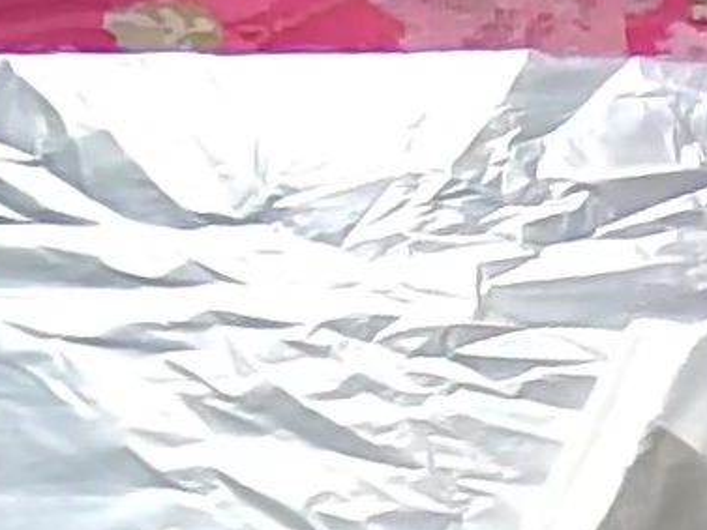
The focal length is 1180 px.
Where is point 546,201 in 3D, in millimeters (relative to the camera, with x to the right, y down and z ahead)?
(64, -21, 387)

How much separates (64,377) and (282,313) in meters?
0.066

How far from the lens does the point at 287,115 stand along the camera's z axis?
0.417 meters

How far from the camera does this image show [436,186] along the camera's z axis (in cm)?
39.4

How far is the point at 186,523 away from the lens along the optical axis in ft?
1.148

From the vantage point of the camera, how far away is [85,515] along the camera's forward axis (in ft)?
1.165

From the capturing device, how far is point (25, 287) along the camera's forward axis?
0.396 meters

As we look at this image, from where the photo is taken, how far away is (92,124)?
421 mm

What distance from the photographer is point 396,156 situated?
401mm

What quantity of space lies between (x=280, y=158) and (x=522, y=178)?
81 millimetres

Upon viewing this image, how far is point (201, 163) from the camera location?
40.9cm

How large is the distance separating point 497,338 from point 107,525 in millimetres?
123

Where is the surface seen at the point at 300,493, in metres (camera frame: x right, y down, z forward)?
(-0.014, 0.066, 0.348)

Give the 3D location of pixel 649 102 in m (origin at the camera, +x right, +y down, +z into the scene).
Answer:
(0.103, -0.057, 0.400)

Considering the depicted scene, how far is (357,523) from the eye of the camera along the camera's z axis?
0.342 m
